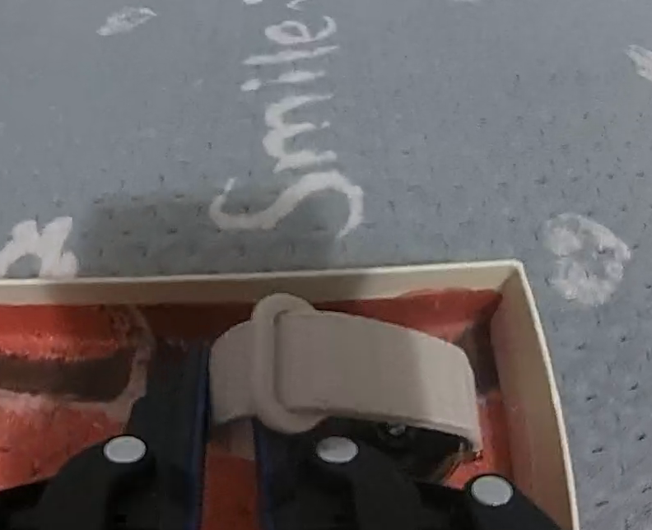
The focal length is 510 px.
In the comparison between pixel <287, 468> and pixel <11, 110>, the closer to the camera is pixel <287, 468>.
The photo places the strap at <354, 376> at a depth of 0.091 m.
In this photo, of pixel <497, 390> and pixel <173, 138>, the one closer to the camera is pixel <497, 390>.
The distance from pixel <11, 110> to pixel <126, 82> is 0.072 m.
